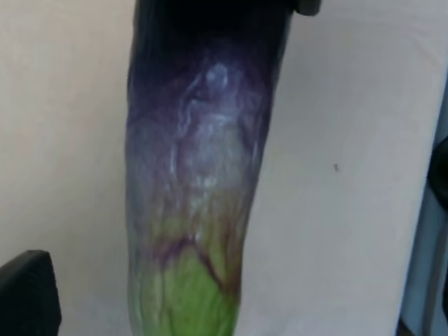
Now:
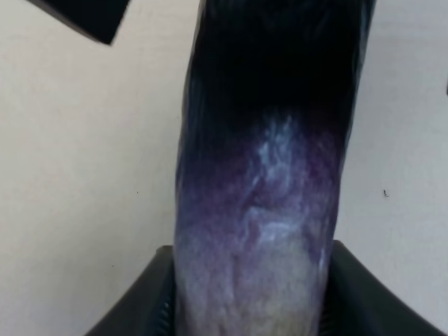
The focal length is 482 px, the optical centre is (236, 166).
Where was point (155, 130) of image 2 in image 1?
[120, 97]
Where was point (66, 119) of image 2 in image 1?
[31, 82]
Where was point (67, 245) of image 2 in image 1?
[28, 207]
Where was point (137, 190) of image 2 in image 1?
[100, 156]
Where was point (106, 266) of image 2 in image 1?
[66, 229]
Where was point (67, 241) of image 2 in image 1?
[27, 203]
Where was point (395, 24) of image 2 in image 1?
[356, 7]
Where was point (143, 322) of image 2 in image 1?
on the gripper
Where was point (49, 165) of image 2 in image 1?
[12, 127]
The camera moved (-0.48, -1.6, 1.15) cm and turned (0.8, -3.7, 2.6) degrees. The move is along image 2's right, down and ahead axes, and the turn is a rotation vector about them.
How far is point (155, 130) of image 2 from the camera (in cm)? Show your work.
Match in image 1: (120, 97)
Lens distortion: small
Without the rotation = (120, 97) rotated by (-0.8, 3.7, -2.6) degrees = (150, 109)
Parallax in y = 109 − 130 = -21 px
Pixels from centre = 109 − 166 = -57 px
Depth = (focal length × move down − pixels from centre × move ahead) ÷ parallax = (482 × (-1.6) − (-57) × 1.15) ÷ (-21) = (-771.2 − (-65.55)) ÷ (-21) = -705.65 ÷ (-21) = 33.6 cm
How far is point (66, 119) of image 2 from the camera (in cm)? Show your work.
Match in image 1: (31, 82)
Lens distortion: small
Without the rotation = (31, 82) rotated by (-0.8, 3.7, -2.6) degrees = (64, 99)
Parallax in y = 99 − 119 = -20 px
Pixels from centre = 99 − 166 = -67 px
Depth = (focal length × move down − pixels from centre × move ahead) ÷ parallax = (482 × (-1.6) − (-67) × 1.15) ÷ (-20) = (-771.2 − (-77.05)) ÷ (-20) = -694.15 ÷ (-20) = 34.7 cm
